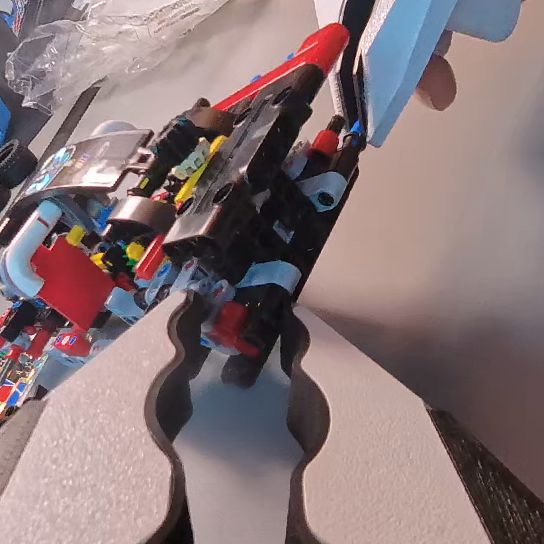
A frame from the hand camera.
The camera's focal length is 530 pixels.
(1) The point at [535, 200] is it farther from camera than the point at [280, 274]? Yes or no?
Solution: Yes
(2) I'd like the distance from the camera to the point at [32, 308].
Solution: Roughly 0.193m
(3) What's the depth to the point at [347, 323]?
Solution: Roughly 0.214m
